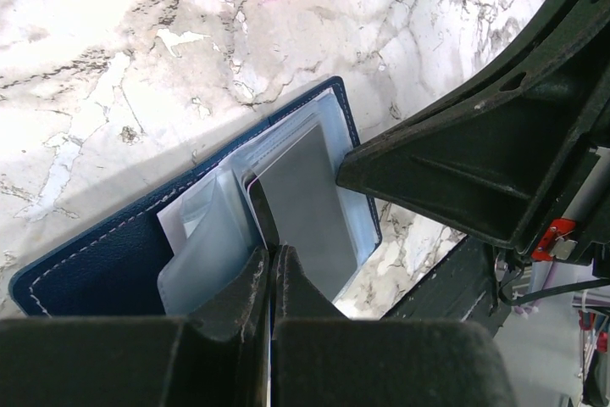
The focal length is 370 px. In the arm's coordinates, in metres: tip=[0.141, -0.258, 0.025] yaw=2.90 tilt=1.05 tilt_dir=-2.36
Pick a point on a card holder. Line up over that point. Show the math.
Card holder: pixel (91, 279)
Going straight down, the gripper lands at: (250, 249)
Error right in the picture ≈ -0.065 m
Error up in the picture ≈ -0.003 m
Picture right, in the arm's axes = (cos(yaw), sin(yaw)) = (cos(2.90), sin(2.90)) = (-0.971, 0.239)
Picture up, in the arm's axes = (-sin(yaw), cos(yaw)) = (-0.239, -0.971)
Move = error right * picture right + error up * picture up = -0.065 * (-0.971, 0.239) + (-0.003) * (-0.239, -0.971) = (0.064, -0.013) m
Goal = tip + move = (0.141, -0.258) + (0.064, -0.013) = (0.205, -0.271) m
Distance to move = sqrt(0.064^2 + (-0.013)^2) = 0.065 m
Lined up already (within 0.02 m)? 0.065 >= 0.02, so no
